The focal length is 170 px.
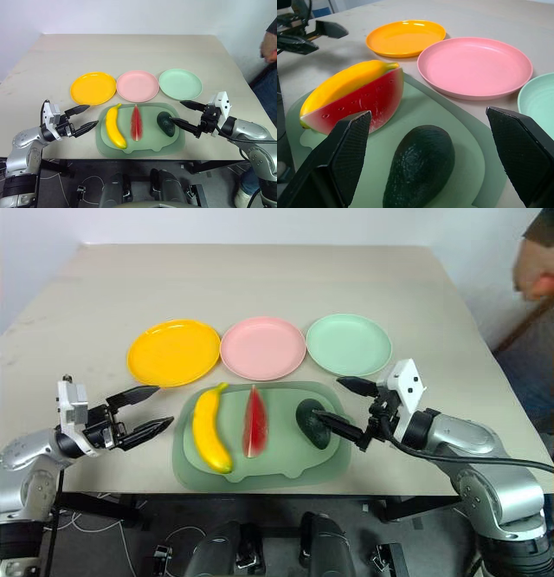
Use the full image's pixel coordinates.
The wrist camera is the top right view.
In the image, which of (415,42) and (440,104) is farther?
(415,42)

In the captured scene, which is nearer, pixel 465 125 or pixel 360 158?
pixel 360 158

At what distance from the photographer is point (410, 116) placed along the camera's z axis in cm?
24.0

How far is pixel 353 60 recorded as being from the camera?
390 mm

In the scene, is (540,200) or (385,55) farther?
(385,55)

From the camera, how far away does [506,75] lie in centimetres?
27.2

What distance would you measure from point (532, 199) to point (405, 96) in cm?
21.9

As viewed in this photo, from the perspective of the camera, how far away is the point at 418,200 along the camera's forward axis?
5.32 inches

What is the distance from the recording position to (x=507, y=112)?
8.5 centimetres

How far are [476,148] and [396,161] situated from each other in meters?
0.094

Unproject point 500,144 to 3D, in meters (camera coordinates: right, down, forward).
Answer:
(0.044, 0.021, 0.086)

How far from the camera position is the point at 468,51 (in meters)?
0.348

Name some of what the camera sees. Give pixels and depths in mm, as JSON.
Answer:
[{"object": "avocado", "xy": [420, 167], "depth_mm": 140}]

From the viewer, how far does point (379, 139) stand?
216 mm

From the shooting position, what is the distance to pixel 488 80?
0.895 feet

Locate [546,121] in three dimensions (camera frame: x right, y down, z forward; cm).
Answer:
(16.1, 2.1, 20.3)

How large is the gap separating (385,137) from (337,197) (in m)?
0.156

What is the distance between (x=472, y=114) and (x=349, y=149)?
0.189m
